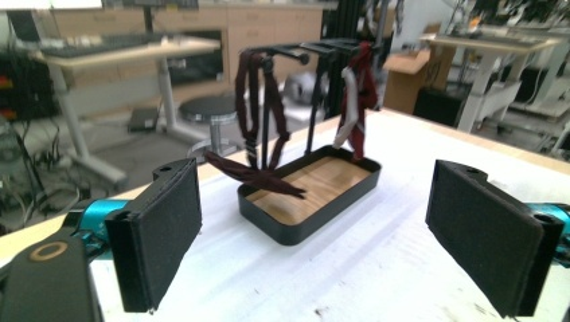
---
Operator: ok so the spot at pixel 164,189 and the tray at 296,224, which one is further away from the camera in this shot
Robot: tray at 296,224
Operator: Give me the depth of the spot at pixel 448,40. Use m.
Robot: 1.762
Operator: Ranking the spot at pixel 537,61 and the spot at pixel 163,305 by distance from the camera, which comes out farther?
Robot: spot at pixel 537,61
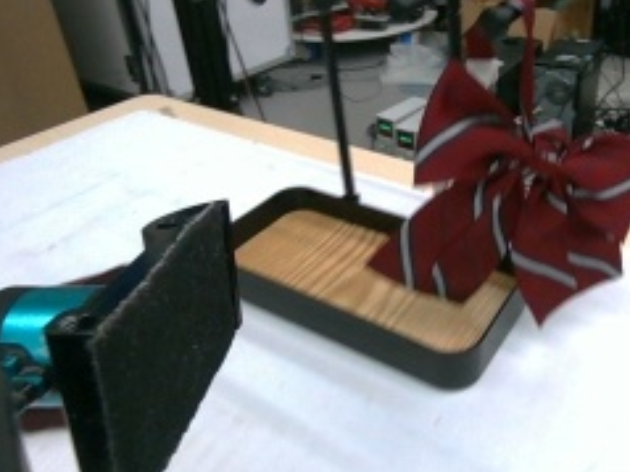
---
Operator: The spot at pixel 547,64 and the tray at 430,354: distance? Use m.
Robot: 1.564
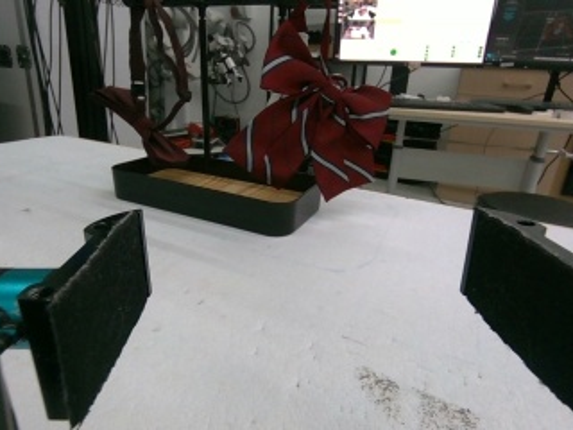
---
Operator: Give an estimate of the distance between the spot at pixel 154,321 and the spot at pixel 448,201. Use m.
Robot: 2.581
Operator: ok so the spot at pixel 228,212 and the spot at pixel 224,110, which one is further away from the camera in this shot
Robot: spot at pixel 224,110
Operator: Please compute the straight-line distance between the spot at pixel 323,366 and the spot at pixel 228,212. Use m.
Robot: 0.175
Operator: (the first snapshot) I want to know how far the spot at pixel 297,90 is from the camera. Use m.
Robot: 2.480
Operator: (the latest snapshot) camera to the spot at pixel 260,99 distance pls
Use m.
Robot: 3.379
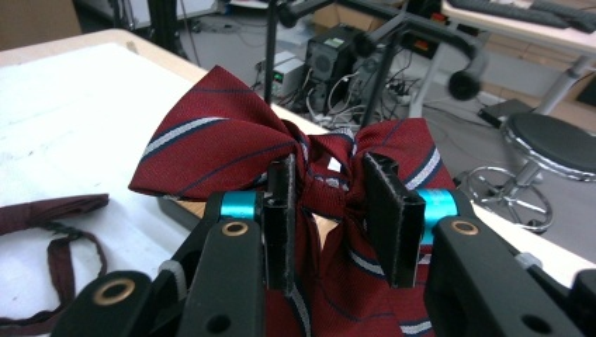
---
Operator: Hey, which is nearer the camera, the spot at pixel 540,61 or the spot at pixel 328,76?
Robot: spot at pixel 328,76
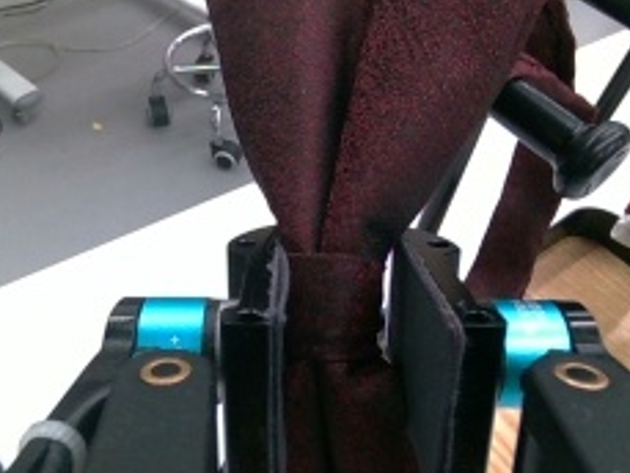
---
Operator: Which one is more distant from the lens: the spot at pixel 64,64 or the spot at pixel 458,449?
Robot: spot at pixel 64,64
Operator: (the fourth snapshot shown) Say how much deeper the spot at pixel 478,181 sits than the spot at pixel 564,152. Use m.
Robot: 0.463
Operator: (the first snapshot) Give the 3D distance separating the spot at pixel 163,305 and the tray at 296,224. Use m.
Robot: 0.141
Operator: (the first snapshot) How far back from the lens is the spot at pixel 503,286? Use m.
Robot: 0.069
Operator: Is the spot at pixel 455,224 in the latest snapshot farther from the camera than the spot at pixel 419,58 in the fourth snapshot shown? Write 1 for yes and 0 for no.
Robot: 0
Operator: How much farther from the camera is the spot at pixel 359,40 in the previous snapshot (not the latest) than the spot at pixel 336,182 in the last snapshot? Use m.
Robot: 0.053
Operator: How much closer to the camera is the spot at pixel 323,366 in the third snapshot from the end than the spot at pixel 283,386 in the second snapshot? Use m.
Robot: 0.135
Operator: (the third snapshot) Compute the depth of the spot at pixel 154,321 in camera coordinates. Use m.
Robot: 0.209
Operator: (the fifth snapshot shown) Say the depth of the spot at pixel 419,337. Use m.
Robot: 0.082
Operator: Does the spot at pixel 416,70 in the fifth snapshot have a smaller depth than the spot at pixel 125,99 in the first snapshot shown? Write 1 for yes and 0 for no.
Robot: 1
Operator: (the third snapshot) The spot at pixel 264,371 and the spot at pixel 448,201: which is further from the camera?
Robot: spot at pixel 448,201
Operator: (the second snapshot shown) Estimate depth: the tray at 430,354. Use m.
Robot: 0.291
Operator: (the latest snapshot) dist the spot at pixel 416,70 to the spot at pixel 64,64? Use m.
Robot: 1.682
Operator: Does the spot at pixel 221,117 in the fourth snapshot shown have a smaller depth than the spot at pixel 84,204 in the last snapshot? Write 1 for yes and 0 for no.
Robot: 1
